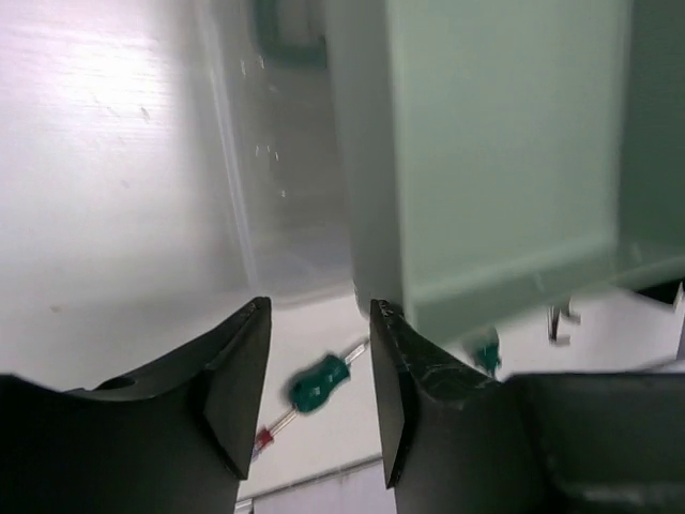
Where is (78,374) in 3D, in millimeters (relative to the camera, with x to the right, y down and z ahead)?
(-192, 85, 312)

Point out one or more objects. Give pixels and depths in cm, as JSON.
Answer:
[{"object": "green screwdriver", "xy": [318, 383], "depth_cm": 37.5}, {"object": "translucent lid", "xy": [284, 214], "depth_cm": 35.5}]

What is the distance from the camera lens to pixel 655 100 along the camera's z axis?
0.23 m

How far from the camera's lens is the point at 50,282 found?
0.29 metres

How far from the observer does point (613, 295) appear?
22.91 inches

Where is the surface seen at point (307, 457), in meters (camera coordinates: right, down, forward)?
(-0.026, 0.195, 0.416)

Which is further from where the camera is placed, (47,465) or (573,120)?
(573,120)

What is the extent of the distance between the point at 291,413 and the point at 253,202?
201 millimetres

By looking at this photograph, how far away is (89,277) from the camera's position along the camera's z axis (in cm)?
30.2

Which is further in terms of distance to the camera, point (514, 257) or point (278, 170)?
point (278, 170)

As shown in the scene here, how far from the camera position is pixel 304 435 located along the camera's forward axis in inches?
16.10

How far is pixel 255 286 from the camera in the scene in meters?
0.36

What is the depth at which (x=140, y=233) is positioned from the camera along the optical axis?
311 mm

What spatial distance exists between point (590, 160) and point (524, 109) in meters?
0.06

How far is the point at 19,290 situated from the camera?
286 millimetres

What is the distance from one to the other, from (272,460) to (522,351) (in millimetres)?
328

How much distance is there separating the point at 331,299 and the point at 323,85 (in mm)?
186

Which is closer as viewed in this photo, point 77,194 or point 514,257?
point 514,257
